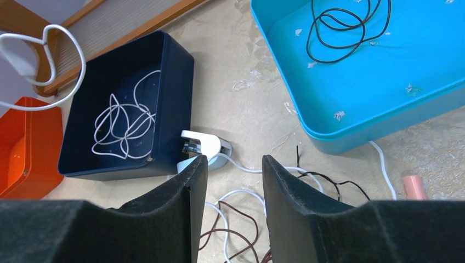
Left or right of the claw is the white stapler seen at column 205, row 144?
Left
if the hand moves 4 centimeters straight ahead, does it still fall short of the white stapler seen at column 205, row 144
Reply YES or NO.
YES
